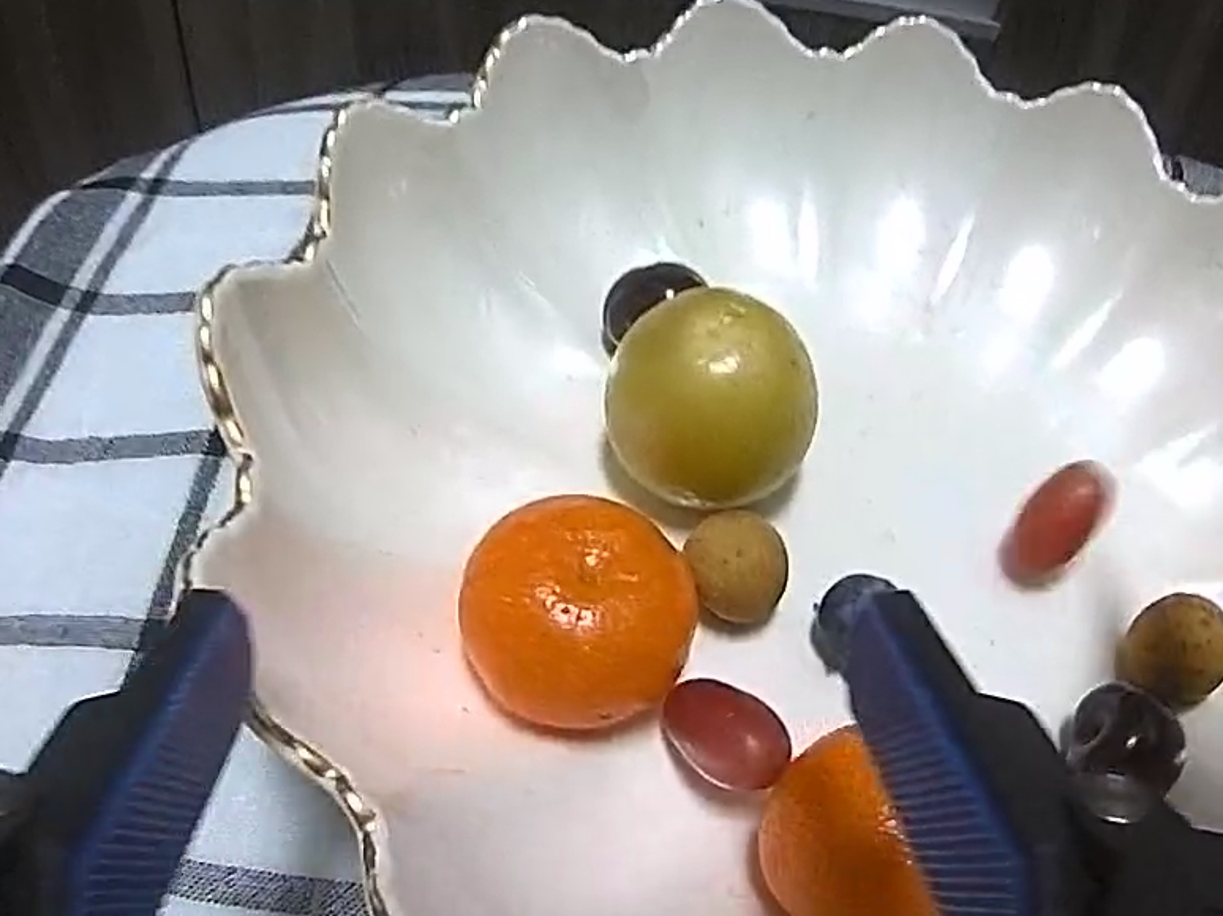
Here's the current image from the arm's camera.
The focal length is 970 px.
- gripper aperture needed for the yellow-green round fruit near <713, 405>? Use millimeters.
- 45 millimeters
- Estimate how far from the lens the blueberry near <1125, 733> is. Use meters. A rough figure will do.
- 0.16 meters
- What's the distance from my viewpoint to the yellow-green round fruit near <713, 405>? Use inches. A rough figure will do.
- 8 inches
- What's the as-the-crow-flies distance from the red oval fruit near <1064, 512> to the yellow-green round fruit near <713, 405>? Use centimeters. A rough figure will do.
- 9 centimeters
